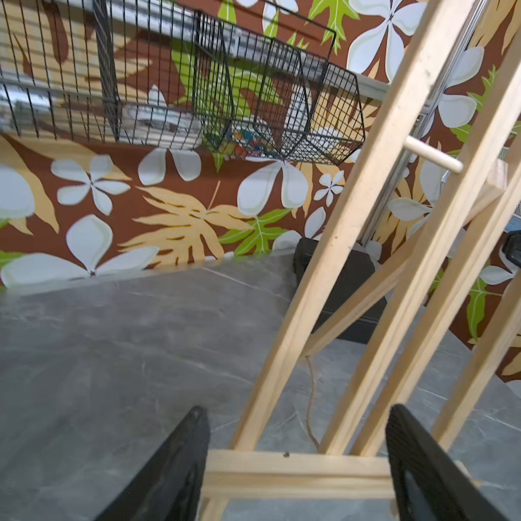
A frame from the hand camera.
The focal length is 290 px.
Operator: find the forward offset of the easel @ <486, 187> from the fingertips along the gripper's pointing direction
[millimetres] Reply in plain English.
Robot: The axial distance from the jaws to the easel @ <486, 187> is 94 mm.
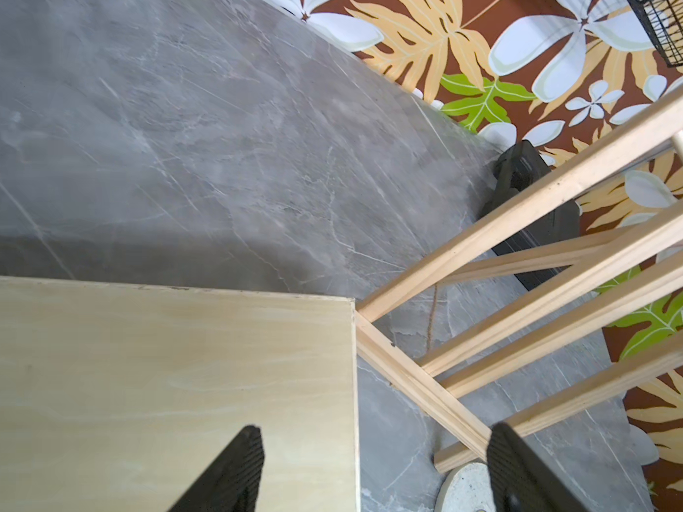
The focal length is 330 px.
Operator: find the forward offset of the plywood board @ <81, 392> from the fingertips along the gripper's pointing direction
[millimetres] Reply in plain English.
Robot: The axial distance from the jaws to the plywood board @ <81, 392> is 41 mm.
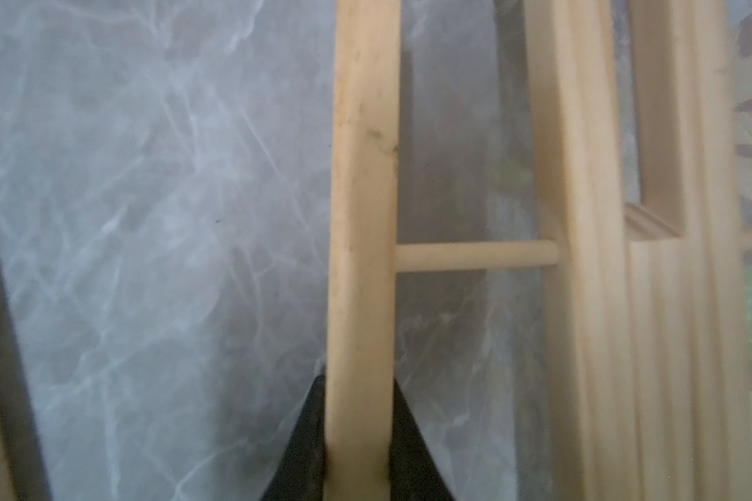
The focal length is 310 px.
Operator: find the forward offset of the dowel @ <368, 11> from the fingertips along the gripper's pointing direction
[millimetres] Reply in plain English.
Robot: The axial distance from the jaws to the dowel @ <368, 11> is 24 mm.
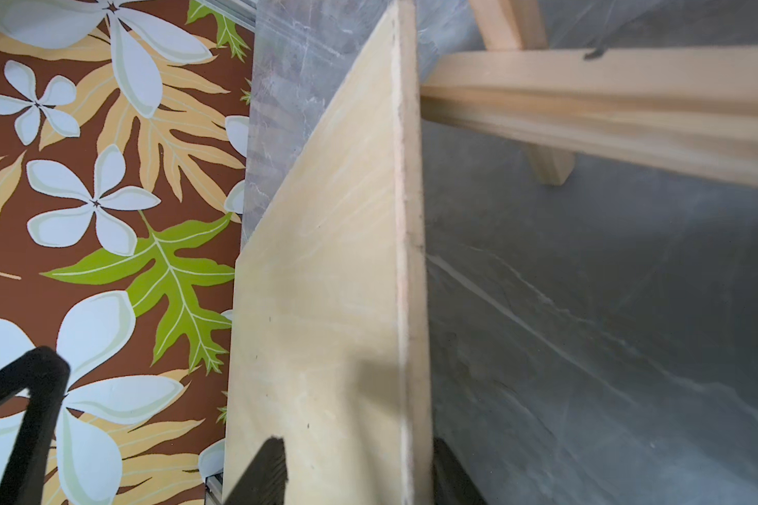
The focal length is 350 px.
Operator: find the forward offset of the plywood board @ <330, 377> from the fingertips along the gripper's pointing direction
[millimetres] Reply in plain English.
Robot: The axial distance from the jaws to the plywood board @ <330, 377> is 38 mm.
